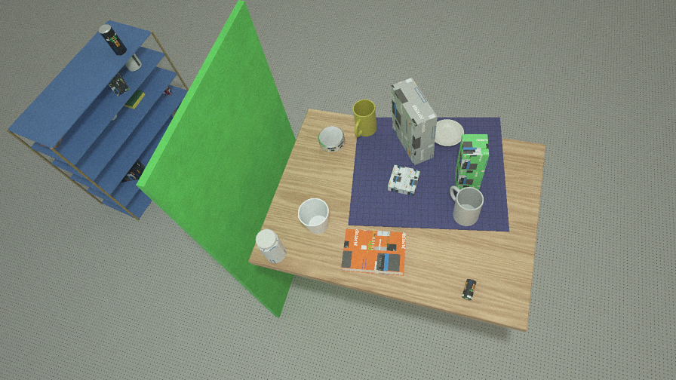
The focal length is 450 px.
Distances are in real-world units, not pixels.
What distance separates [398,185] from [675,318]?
4.486 feet

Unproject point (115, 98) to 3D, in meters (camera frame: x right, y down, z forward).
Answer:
(-1.013, -0.418, 2.065)

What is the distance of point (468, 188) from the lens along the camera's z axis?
1.231 metres

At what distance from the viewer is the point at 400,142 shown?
4.750 ft

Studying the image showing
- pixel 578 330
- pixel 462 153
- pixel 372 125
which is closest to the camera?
pixel 462 153

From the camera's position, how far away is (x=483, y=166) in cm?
120.7

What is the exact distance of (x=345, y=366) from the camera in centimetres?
189.1

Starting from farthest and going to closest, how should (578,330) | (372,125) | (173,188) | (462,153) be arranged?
1. (578,330)
2. (372,125)
3. (462,153)
4. (173,188)

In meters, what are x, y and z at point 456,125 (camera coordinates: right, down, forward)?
(0.375, -0.205, 1.438)

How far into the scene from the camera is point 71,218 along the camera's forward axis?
7.985 ft

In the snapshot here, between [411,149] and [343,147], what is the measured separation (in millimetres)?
233

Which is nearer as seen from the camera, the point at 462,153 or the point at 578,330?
the point at 462,153

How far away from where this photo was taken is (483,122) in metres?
1.447

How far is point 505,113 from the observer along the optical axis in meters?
2.392

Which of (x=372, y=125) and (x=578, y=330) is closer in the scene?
(x=372, y=125)

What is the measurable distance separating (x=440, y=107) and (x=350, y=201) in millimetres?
1305

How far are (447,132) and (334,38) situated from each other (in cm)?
162.8

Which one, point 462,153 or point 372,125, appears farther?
point 372,125

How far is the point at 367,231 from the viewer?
1291 millimetres

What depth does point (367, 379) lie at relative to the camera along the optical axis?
6.086 feet

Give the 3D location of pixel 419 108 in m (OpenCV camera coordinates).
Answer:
(0.226, -0.226, 1.249)

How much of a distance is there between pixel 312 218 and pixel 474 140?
51.5 centimetres

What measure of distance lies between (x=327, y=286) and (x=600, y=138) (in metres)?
1.531
